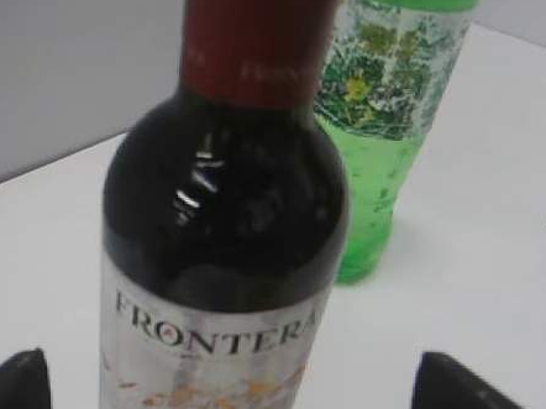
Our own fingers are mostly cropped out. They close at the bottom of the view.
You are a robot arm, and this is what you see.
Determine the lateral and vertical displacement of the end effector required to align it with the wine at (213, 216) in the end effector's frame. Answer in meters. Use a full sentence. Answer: To center the wine at (213, 216) on the tool axis, the gripper moves 0.003 m left and 0.034 m up.
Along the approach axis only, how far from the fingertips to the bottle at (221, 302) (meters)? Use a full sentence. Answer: Along where the gripper points, the separation between its tips and the bottle at (221, 302) is 0.010 m.
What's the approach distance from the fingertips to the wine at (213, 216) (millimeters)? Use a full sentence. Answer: The axial distance from the jaws to the wine at (213, 216) is 11 mm.
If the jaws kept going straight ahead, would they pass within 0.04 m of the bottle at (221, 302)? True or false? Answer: True
